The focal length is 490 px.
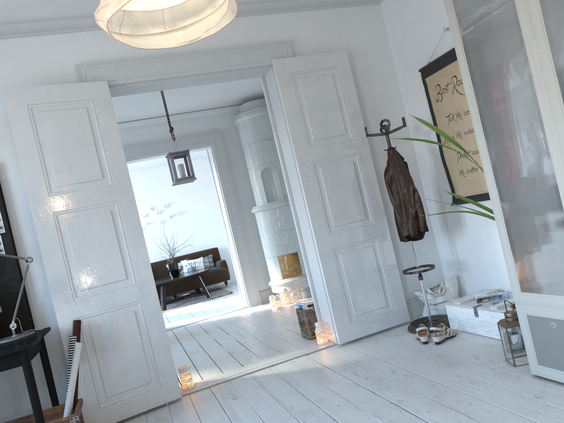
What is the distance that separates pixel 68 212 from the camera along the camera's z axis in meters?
3.29

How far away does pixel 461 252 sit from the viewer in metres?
4.02

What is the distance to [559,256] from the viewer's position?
14.0ft

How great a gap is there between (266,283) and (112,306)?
3.74 m

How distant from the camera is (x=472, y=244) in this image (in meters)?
3.88

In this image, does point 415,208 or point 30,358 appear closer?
point 30,358

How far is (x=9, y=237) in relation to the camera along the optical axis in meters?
3.25

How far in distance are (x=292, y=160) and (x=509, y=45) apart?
2597 millimetres

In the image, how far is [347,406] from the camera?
271 cm

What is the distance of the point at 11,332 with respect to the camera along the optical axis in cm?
321

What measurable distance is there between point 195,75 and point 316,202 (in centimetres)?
136

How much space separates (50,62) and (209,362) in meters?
2.74

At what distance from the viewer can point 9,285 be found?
3.22m

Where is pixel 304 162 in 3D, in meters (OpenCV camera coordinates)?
(0.18, -0.47, 3.90)

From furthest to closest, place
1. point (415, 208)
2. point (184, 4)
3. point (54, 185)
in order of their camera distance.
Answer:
1. point (415, 208)
2. point (54, 185)
3. point (184, 4)

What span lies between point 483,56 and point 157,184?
727cm

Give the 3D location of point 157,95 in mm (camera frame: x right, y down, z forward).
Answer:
(-1432, -1440, 5629)

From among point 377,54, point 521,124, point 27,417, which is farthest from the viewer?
point 521,124

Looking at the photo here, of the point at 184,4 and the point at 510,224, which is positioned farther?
the point at 510,224

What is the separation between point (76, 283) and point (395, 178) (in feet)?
7.97

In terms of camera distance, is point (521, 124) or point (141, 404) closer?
point (141, 404)

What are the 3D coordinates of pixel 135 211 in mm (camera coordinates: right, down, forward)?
(-1044, -62, 3486)

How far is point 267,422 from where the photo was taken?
275 cm
